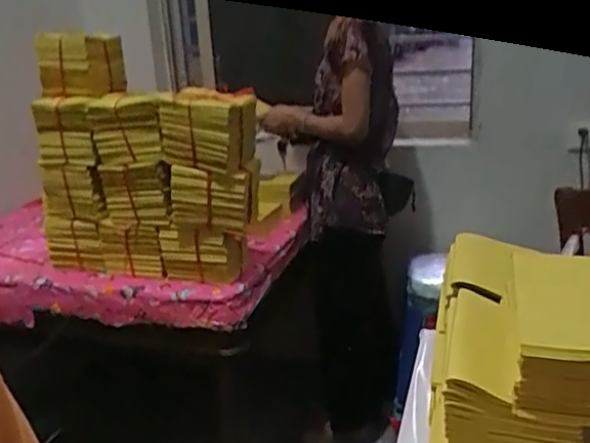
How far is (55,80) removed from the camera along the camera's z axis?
4.467ft

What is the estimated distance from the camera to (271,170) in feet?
6.685

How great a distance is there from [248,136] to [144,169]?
0.775 feet

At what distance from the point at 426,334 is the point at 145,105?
0.728 m

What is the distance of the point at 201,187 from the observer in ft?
4.117

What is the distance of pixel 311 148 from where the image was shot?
1.709 m

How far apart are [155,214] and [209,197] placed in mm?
146

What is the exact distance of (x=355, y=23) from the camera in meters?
1.377

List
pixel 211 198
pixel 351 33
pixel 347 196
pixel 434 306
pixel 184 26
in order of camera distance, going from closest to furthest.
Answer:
pixel 211 198 < pixel 351 33 < pixel 347 196 < pixel 434 306 < pixel 184 26

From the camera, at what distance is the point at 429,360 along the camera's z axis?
2.860 ft

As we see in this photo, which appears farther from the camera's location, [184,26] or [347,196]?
[184,26]

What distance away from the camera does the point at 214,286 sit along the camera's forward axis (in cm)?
134.4

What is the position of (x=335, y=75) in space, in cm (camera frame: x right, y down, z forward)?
(10.6, -38.1, 156.4)

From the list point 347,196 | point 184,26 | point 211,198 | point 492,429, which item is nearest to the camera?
point 492,429

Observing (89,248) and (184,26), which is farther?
(184,26)

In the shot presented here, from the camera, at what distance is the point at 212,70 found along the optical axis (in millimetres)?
2255

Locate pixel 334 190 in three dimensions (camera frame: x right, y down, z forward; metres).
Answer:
(0.113, -0.089, 1.711)

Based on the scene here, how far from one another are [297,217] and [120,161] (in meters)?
0.719

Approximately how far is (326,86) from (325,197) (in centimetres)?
32.9

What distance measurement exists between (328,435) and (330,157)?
1.077 metres

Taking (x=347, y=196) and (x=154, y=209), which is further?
(x=347, y=196)

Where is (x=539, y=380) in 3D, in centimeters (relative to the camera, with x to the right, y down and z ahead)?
(20.7, 13.5, 50.8)

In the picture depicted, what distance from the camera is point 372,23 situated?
4.308 feet
